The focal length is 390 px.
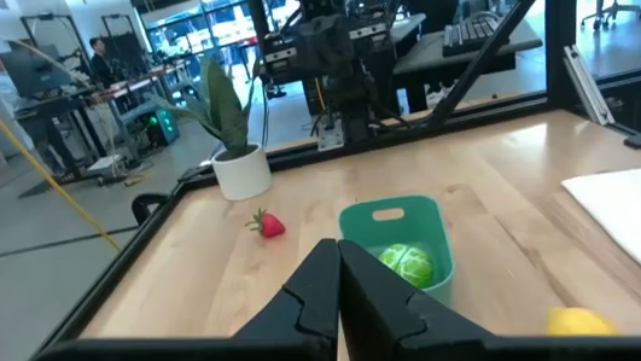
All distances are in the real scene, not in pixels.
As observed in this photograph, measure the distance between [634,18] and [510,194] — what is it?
16.333 feet

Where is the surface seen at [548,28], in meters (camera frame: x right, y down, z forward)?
(0.382, -0.254, 0.672)

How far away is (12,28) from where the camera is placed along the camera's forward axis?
4.32 metres

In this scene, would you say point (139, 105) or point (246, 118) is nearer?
point (246, 118)

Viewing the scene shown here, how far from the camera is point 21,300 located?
2318 millimetres

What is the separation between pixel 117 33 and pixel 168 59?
0.72m

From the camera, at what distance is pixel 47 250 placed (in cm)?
291.5

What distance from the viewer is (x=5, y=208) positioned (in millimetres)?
4191

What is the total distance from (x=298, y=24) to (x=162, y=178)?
341.3cm

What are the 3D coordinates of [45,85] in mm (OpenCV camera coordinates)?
(-2675, -927, 3685)

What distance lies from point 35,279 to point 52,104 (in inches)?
76.82

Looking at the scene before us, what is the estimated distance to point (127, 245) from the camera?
57.2cm

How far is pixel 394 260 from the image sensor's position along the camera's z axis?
14.03 inches

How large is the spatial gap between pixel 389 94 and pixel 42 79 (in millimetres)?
3949

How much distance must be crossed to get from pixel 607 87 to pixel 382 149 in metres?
0.41

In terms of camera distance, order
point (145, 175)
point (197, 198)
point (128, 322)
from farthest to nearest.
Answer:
point (145, 175) → point (197, 198) → point (128, 322)

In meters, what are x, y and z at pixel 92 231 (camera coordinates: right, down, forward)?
(-1.844, 0.410, 3.056)

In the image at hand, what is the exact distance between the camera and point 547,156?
0.56 meters

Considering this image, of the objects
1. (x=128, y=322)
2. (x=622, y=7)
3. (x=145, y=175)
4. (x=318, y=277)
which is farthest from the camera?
(x=622, y=7)

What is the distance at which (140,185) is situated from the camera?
3.64 metres

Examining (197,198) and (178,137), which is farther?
(178,137)

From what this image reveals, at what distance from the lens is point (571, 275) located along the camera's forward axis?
13.65 inches
